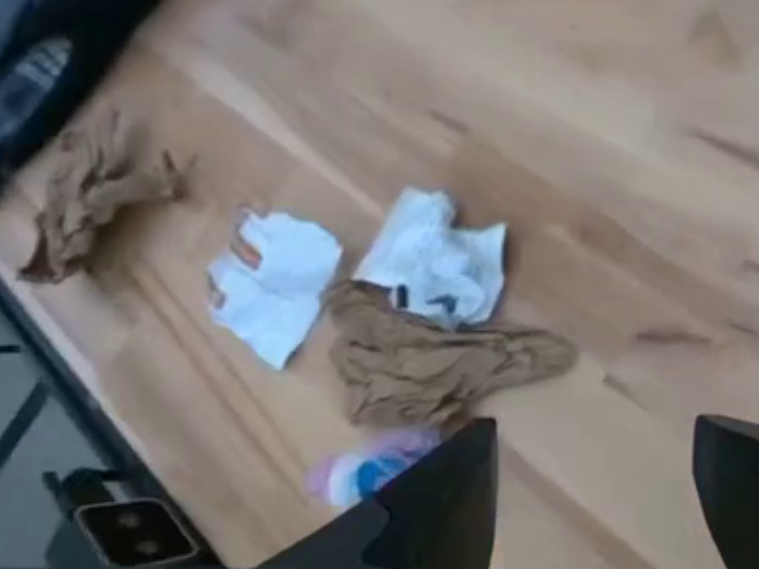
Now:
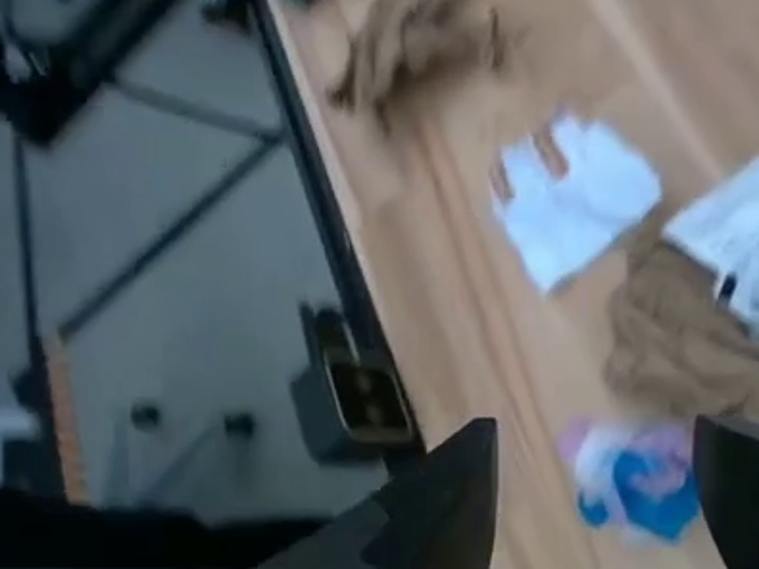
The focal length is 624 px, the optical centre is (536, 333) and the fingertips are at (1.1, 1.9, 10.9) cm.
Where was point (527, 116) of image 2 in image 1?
[220, 228]
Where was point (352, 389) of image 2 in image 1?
[114, 528]
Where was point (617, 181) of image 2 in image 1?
[303, 250]
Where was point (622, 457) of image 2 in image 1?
[361, 470]
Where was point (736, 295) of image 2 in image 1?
[412, 299]
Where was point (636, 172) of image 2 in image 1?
[316, 236]
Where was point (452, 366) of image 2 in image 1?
[221, 471]
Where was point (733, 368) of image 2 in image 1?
[443, 362]
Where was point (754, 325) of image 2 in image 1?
[439, 319]
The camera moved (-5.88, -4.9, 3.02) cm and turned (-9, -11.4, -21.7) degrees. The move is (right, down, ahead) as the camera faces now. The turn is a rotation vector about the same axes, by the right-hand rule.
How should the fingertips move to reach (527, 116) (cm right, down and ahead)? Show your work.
In image 1: (220, 228)
Lens distortion: small
Without the rotation = (220, 228) rotated by (9, 11.4, 21.7) degrees = (425, 50)
Shift in x = 425 − 527 = -102 px
Pixels from centre = 425 − 536 = -111 px
Depth = (focal length × move right − pixels from centre × move ahead) ÷ shift = (624 × (-5.88) − (-111) × 3.02) ÷ (-102) = (-3669.12 − (-335.22)) ÷ (-102) = -3333.9 ÷ (-102) = 32.7 cm
Right of the camera = (x − centre x) × depth ÷ focal length = (527 − 536) × 32.7 ÷ 624 = -0.5 cm
Down from the camera = (y − centre y) × depth ÷ focal length = (116 − 333) × 32.7 ÷ 624 = -11.4 cm
From the fingertips = (right, down, depth) − fingertips = (-0.5, -11.4, 32.7) − (1.1, 1.9, 10.9) = (-1.6, -13.3, 21.8) cm
Would closing now pinch that exact spot? no
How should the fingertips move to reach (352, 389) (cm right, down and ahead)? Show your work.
In image 1: (114, 528)
Lens distortion: small
Without the rotation = (114, 528) rotated by (9, 11.4, 21.7) degrees = (260, 286)
Shift in y = 286 − 389 = -103 px
Pixels from centre = 286 − 333 = -47 px
Depth = (focal length × move down − pixels from centre × move ahead) ÷ shift = (624 × (-4.9) − (-47) × 3.02) ÷ (-103) = (-3057.6 − (-141.94)) ÷ (-103) = -2915.66 ÷ (-103) = 28.3 cm
Right of the camera = (x − centre x) × depth ÷ focal length = (352 − 536) × 28.3 ÷ 624 = -8.3 cm
Down from the camera = (y − centre y) × depth ÷ focal length = (389 − 333) × 28.3 ÷ 624 = 2.5 cm
From the fingertips = (right, down, depth) − fingertips = (-8.3, 2.5, 28.3) − (1.1, 1.9, 10.9) = (-9.4, 0.6, 17.4) cm
Would closing now pinch that exact spot? no
